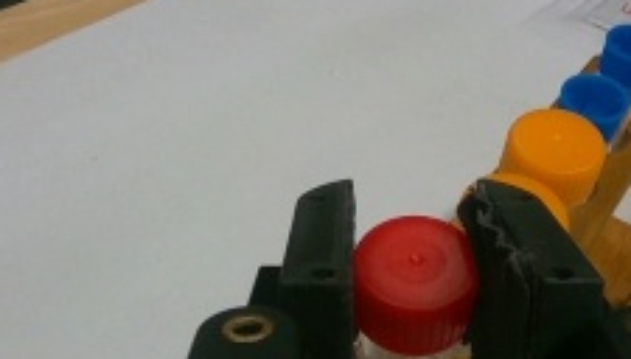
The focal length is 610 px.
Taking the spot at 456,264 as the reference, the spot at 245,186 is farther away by 20.8 cm.
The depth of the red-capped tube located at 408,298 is 8.4 cm.
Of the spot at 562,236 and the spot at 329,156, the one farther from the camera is the spot at 329,156.
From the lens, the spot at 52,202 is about 29.1 cm away.
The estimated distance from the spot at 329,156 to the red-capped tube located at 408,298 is 23.1 cm.
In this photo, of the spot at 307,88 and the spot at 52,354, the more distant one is the spot at 307,88.
